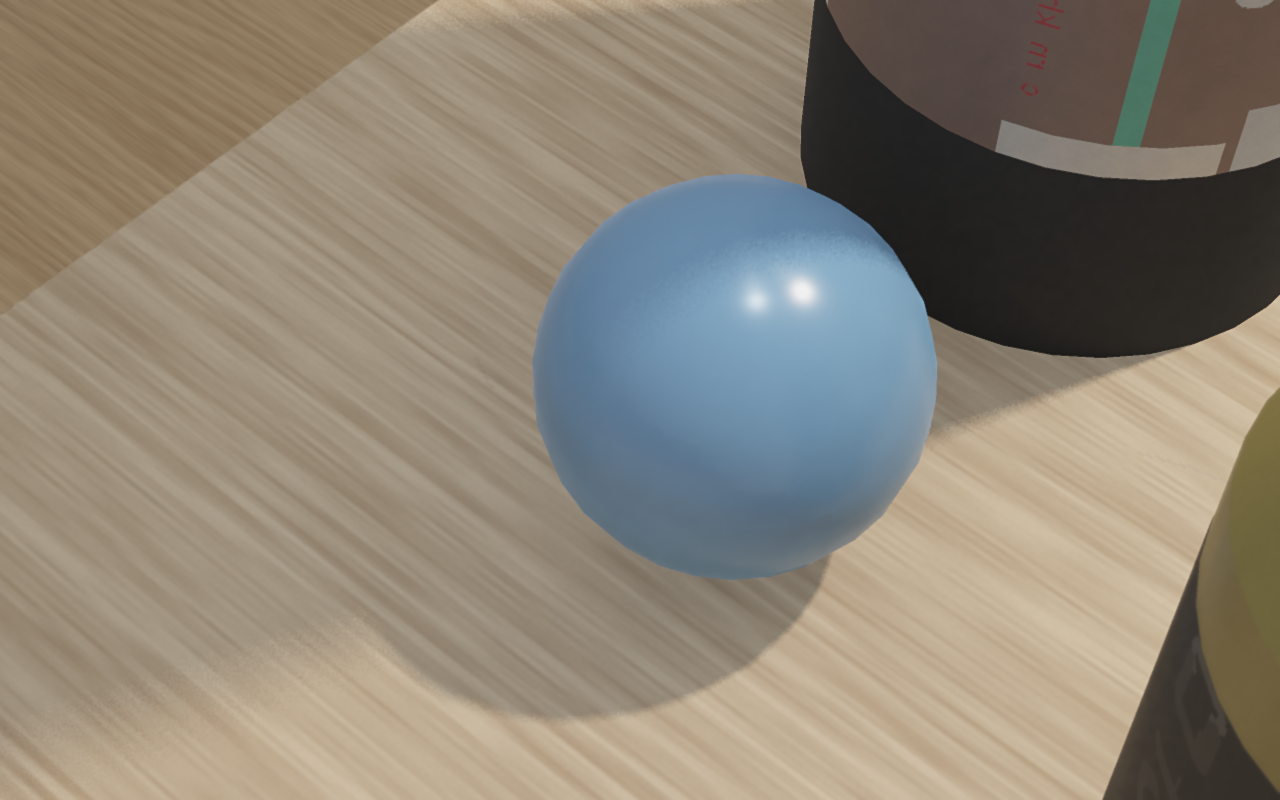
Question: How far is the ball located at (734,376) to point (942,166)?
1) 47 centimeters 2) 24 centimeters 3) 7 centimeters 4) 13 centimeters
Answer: 3)

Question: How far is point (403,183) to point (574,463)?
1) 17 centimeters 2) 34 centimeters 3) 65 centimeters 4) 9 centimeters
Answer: 4)

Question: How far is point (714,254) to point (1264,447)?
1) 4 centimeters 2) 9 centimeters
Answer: 2)

